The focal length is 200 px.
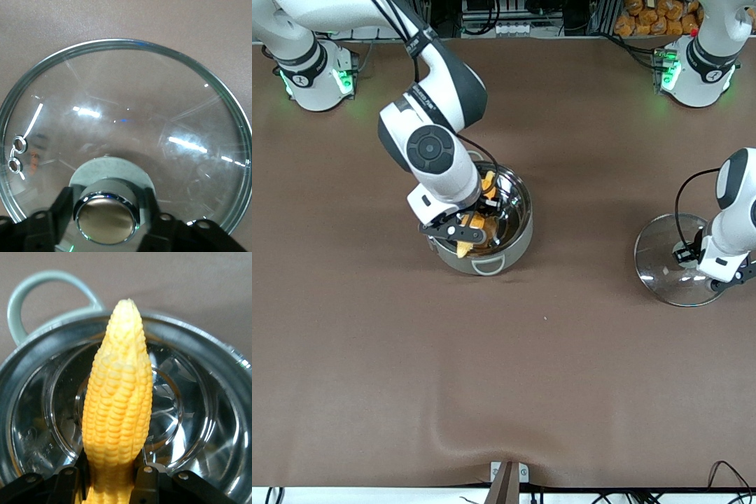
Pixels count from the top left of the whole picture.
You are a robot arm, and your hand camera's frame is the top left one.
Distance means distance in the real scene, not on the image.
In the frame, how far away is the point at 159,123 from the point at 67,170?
9.8 centimetres

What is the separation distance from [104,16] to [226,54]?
102 mm

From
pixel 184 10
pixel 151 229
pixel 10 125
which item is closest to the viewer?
pixel 151 229

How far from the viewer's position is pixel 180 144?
183 millimetres

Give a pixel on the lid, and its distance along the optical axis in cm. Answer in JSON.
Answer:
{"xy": [124, 110], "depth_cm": 17.7}

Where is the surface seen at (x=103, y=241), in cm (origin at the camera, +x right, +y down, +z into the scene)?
(-1.5, 7.7, 13.3)

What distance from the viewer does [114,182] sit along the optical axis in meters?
0.14

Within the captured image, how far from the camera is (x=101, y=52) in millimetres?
166

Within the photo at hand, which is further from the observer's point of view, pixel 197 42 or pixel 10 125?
pixel 10 125

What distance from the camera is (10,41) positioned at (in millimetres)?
169

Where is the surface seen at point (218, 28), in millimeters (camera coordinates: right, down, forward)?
(72, -75, 159)

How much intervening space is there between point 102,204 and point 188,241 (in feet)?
0.17

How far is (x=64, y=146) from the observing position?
18.9 cm

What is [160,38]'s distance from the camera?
6.41 inches

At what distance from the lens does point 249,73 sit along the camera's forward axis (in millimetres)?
167

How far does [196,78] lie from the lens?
0.556 ft

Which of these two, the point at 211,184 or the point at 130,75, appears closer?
the point at 130,75

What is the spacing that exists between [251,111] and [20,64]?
0.666 feet
